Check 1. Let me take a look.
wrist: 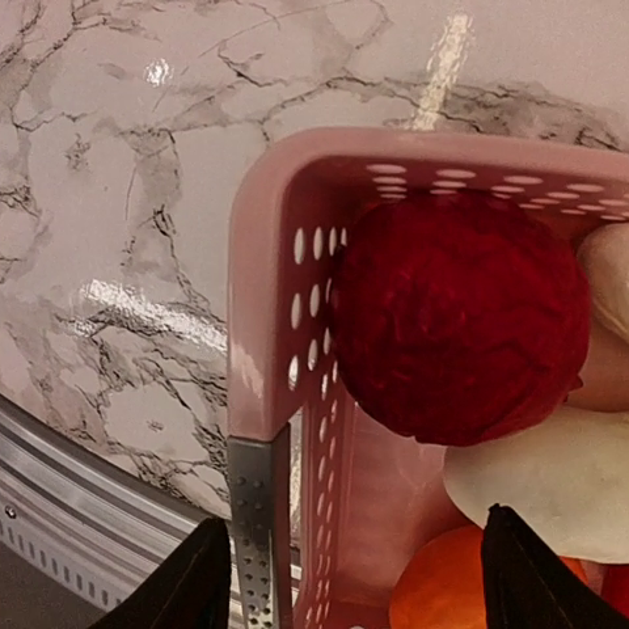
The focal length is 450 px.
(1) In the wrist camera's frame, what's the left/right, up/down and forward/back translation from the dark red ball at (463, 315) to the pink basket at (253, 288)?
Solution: Left by 0.043 m, up by 0.005 m, back by 0.003 m
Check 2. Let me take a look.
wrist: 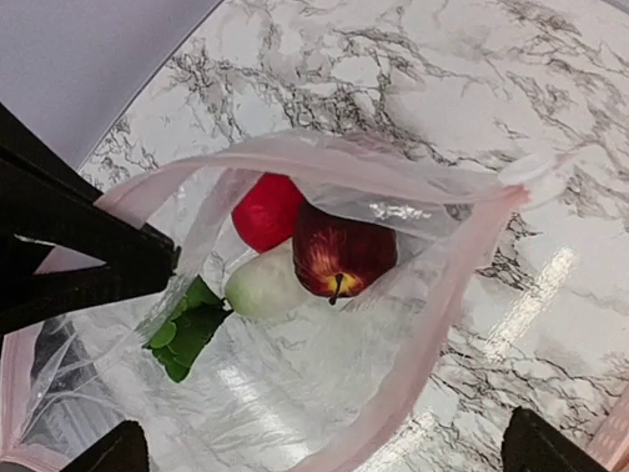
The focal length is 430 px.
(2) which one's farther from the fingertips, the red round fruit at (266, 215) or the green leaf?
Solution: The red round fruit
